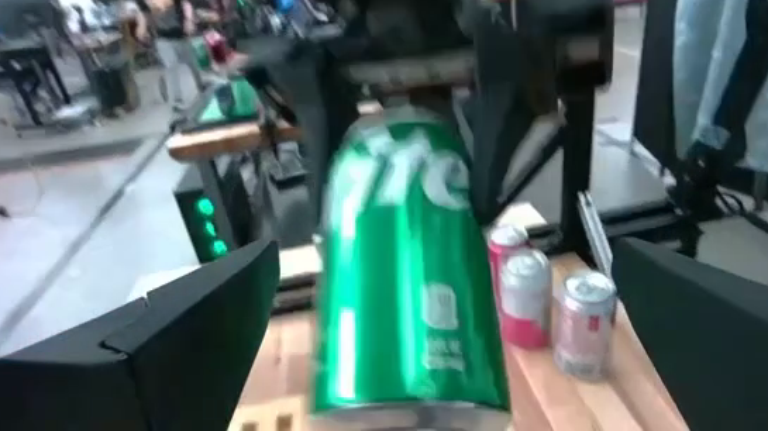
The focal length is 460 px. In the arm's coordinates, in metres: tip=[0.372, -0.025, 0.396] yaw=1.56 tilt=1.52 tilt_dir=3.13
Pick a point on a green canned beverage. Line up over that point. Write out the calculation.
Green canned beverage: pixel (410, 369)
Where the gripper would land: (465, 389)
Error right in the picture ~ -0.014 m
Error up in the picture ~ 0.003 m
Picture right, in the arm's axes = (cos(yaw), sin(yaw)) = (cos(1.56), sin(1.56)) = (0.011, 1.000)
Picture up, in the arm's axes = (-sin(yaw), cos(yaw)) = (-1.000, 0.011)
Move = error right * picture right + error up * picture up = -0.014 * (0.011, 1.000) + 0.003 * (-1.000, 0.011) = (-0.003, -0.014) m
Target = tip + move = (0.372, -0.025) + (-0.003, -0.014) = (0.369, -0.039) m
Distance to move = sqrt((-0.003)**2 + (-0.014)**2) = 0.014 m
Already lined up (within 0.02 m)? 0.014 < 0.02, so yes
